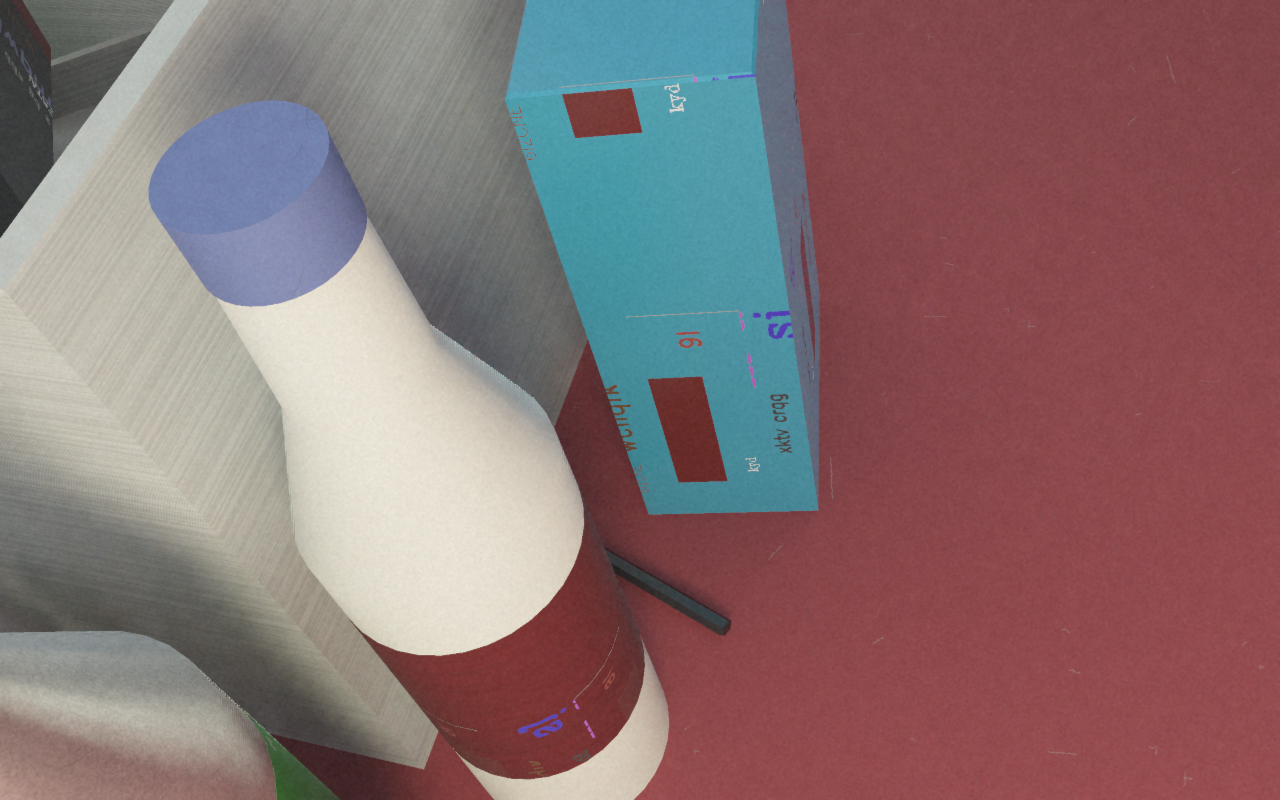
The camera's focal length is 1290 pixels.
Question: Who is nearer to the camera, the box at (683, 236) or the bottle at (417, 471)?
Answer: The bottle.

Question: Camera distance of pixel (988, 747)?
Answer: 360mm.

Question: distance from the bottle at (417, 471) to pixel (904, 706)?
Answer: 189mm.

